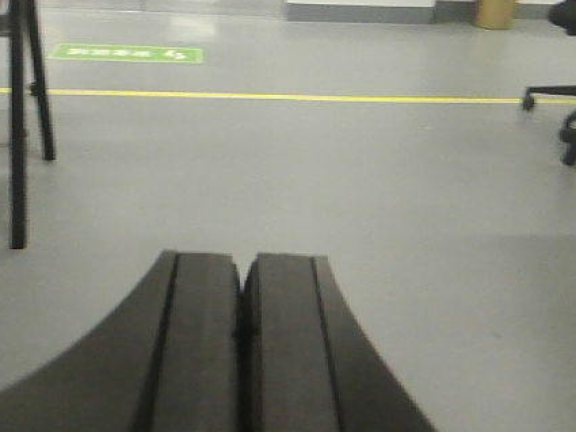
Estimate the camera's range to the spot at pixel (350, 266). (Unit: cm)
Maybe 180.2 cm.
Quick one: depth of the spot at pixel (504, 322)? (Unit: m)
About 1.656 m from the camera.
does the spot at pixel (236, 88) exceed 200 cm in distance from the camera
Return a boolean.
True
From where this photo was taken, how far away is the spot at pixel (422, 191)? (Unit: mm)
The spot at pixel (422, 191) sits about 2224 mm away.
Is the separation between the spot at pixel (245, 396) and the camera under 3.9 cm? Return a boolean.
False
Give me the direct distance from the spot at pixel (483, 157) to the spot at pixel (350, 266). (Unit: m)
Straight line: 0.953 m.
